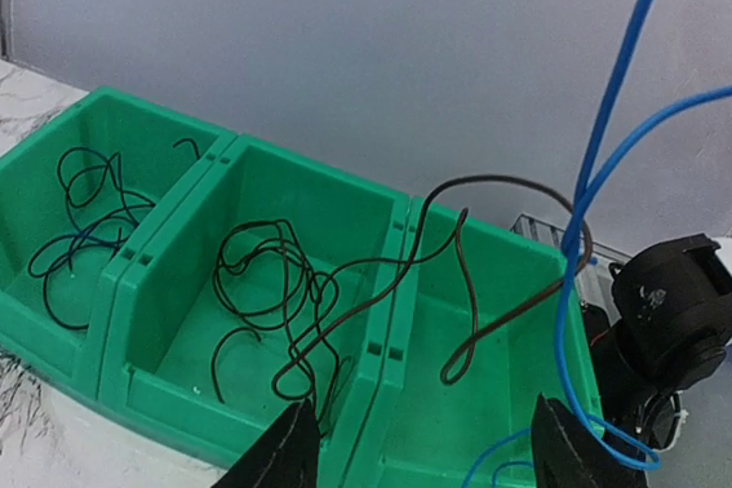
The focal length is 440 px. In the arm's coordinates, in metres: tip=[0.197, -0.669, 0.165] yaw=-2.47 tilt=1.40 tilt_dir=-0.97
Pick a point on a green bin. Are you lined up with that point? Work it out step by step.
Green bin: pixel (426, 433)
Where the gripper would land if lowered straight down: below the image
Error right in the image ≈ 0.058 m
Error up in the image ≈ 0.066 m
Image right, in the arm's axes = (cos(yaw), sin(yaw)) = (cos(-2.47), sin(-2.47)) = (-0.783, -0.622)
Image up, in the arm's axes = (-sin(yaw), cos(yaw)) = (0.622, -0.783)
Move = error right · image right + error up · image up = 0.058 · (-0.783, -0.622) + 0.066 · (0.622, -0.783) = (-0.004, -0.088) m
Goal = tip + move = (0.197, -0.669) + (-0.004, -0.088) = (0.193, -0.757) m
Length of the move = √((-0.004)² + (-0.088)²) = 0.088 m
Lined up (within 0.02 m)? 0.088 ≥ 0.02, so no
